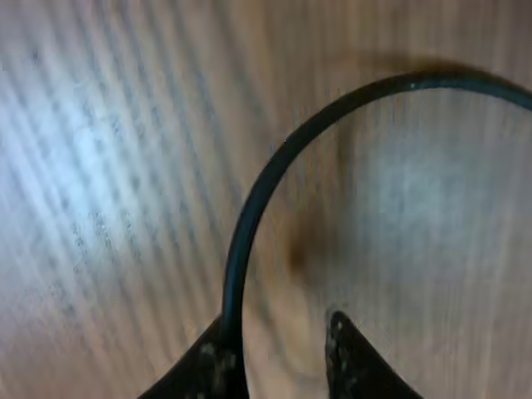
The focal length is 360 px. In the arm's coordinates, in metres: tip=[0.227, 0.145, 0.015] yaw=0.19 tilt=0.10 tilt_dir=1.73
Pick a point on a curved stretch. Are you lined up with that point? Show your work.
Curved stretch: pixel (474, 82)
Going straight down, the gripper lands at: (284, 274)
Gap right in the picture: about 0.051 m
Gap up in the picture: about 0.062 m
Picture right, in the arm's axes = (cos(yaw), sin(yaw)) = (cos(0.19), sin(0.19)) = (0.982, 0.189)
Picture up, in the arm's axes = (-sin(yaw), cos(yaw)) = (-0.189, 0.982)
Move = gap right * picture right + gap up * picture up = 0.051 * (0.982, 0.189) + 0.062 * (-0.189, 0.982) = (0.038, 0.071) m
Target = tip + move = (0.227, 0.145) + (0.038, 0.071) = (0.265, 0.216) m
Distance to move = sqrt(0.038^2 + 0.071^2) = 0.081 m
Lined up (within 0.02 m)? 0.081 >= 0.02, so no
